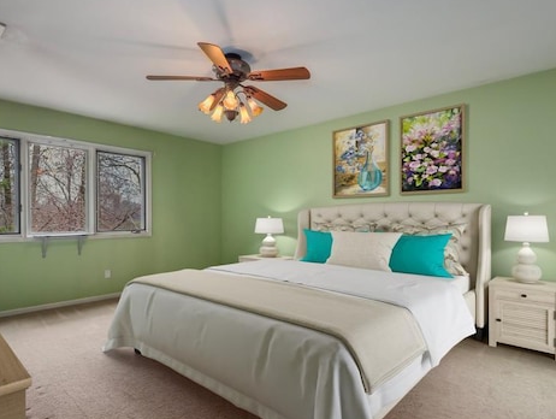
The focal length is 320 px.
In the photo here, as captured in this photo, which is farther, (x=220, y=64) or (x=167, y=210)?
(x=167, y=210)

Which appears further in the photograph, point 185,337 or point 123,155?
point 123,155

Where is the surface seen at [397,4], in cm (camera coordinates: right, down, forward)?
(75, -128, 212)

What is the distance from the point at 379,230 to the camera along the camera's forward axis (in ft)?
12.3

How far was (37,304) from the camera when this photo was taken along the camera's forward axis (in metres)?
3.77

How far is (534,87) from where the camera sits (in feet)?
10.2

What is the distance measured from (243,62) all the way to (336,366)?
224 cm

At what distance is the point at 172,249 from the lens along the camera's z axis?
5.09m

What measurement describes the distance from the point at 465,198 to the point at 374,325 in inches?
94.3

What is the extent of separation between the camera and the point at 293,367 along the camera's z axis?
1.53 metres

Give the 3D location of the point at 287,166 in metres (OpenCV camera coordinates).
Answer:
(0.13, -0.63, 4.91)

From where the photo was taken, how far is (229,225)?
572cm

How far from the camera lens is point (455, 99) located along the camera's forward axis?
3.50 metres

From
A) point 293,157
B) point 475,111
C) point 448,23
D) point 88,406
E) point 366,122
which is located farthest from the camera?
point 293,157

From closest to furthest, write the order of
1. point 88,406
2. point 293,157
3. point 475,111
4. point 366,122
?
point 88,406 → point 475,111 → point 366,122 → point 293,157

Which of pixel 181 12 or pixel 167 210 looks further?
pixel 167 210

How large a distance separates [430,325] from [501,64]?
2.41m

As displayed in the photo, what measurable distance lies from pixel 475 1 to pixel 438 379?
253cm

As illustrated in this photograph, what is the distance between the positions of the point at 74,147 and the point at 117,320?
263cm

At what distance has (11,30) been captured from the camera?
2.31 metres

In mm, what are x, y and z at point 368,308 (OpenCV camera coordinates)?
(514, 569, 1832)

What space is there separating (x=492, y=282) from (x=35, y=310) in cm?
493

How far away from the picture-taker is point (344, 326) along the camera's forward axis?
61.7 inches
